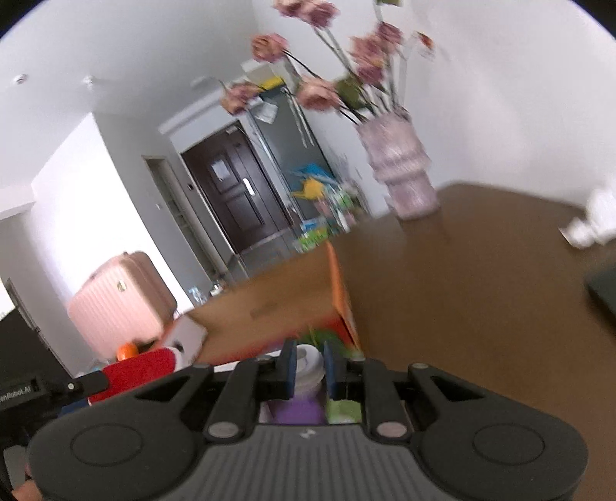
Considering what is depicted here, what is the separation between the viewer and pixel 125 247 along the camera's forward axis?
8.508 feet

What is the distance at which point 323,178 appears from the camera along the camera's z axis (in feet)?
7.898

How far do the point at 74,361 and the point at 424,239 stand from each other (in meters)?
4.651

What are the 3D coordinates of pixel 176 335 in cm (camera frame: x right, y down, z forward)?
(-24.5, 10.4, 47.8)

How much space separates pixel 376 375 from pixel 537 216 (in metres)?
0.462

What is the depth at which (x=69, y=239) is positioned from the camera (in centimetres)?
245.3

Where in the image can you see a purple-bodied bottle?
[306, 370]

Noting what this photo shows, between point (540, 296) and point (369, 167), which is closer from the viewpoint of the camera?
point (540, 296)

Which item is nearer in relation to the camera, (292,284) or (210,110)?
(292,284)

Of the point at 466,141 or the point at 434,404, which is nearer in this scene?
the point at 434,404

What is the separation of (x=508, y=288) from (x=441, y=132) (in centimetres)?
57.9

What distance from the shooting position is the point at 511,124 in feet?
1.260

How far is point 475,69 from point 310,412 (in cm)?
63.6

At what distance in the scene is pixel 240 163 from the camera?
4460 millimetres

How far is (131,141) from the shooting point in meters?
2.797

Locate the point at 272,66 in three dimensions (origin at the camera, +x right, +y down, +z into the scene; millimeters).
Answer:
(-448, -2540, 2723)

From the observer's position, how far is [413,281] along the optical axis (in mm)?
388

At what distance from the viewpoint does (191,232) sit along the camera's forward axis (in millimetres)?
3827
